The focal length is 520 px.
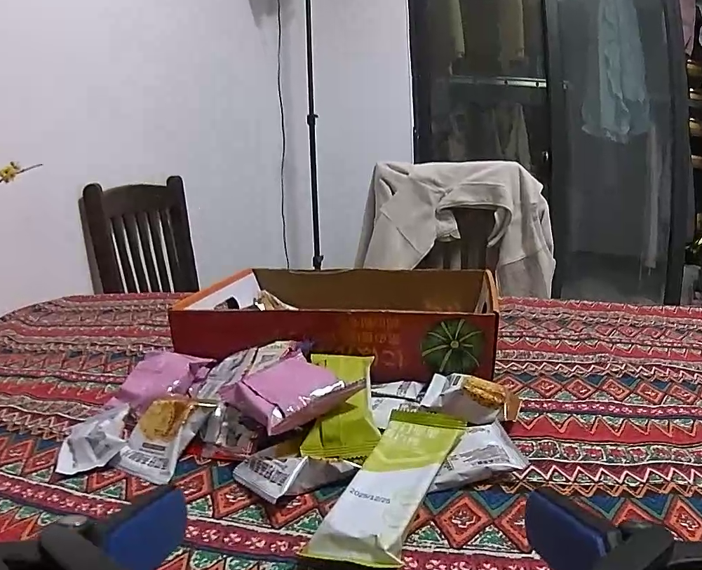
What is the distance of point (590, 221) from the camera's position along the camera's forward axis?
2.218m

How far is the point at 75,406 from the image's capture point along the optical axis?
436 mm

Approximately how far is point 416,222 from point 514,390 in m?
0.994

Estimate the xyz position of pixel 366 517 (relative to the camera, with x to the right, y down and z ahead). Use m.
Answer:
(0.008, 0.117, 0.245)

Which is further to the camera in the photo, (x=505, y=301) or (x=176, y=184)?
(x=176, y=184)

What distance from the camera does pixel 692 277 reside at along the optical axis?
121.97 inches

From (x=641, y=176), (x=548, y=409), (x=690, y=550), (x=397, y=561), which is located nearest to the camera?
(x=690, y=550)

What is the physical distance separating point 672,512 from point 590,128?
2.357 meters

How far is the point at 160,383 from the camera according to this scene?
40.2cm

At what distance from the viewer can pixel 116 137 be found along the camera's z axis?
43.95 inches

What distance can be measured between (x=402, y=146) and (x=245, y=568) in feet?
6.291

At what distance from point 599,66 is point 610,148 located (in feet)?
1.372

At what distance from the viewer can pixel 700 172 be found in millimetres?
2850

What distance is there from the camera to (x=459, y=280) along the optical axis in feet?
2.144

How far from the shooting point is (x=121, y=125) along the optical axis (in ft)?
3.713

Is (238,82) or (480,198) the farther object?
(238,82)

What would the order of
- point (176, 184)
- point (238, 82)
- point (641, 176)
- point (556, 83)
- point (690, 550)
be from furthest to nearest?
point (641, 176)
point (556, 83)
point (238, 82)
point (176, 184)
point (690, 550)

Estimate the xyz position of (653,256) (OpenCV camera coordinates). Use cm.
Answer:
(136.6, -17.7, 208.9)

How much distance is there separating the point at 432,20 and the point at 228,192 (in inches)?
45.48

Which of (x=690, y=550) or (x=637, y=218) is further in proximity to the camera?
(x=637, y=218)

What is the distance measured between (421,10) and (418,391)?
1.942 meters

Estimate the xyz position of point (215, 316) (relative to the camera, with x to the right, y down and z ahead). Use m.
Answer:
(-0.129, 0.028, 0.488)

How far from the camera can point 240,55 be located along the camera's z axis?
5.567 ft
